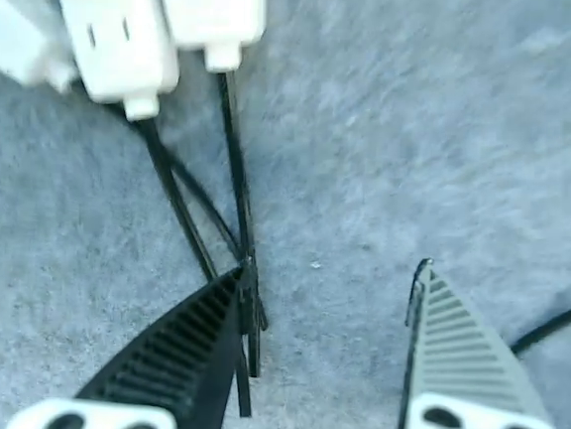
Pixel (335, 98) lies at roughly 0.168m from the camera.
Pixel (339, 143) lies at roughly 0.174m from the camera.
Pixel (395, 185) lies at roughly 0.175m from the camera.
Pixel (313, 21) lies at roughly 0.160m from the camera.
